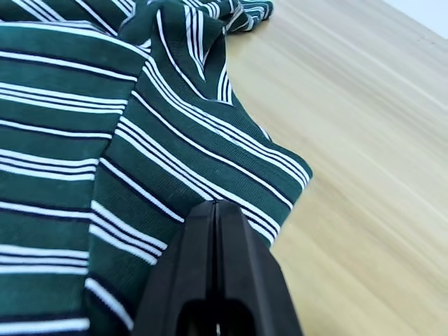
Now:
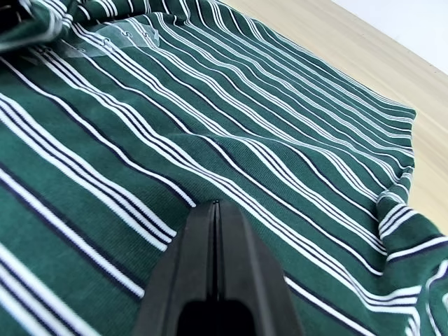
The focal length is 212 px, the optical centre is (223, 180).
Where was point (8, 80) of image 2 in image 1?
out of view
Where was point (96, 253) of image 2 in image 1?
out of view
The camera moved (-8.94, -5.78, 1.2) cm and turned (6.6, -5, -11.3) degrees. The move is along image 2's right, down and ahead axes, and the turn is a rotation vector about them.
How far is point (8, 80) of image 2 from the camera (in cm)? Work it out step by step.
Same point in image 1: out of view, so can't triangulate
Estimated depth ~ 12.5 cm
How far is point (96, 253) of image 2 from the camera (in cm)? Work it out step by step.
Same point in image 1: out of view, so can't triangulate
Estimated depth ~ 9.2 cm
